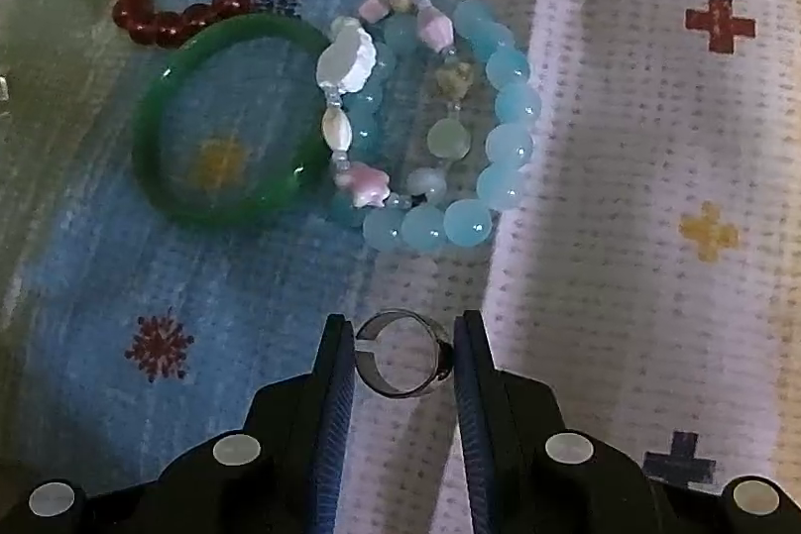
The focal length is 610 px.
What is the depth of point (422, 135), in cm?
16.2
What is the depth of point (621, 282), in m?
0.137
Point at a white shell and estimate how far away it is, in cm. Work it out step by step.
Location: (345, 63)
Endpoints: (330, 88), (367, 30)
Size in the image = √((367 − 330)² + (88 − 30)²) = 69 px
Real size ≈ 1.9 cm
Depth = focal length × real size ÷ size in the image = 610 × 1.9 ÷ 69 = 16.8 cm
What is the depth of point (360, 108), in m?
0.161
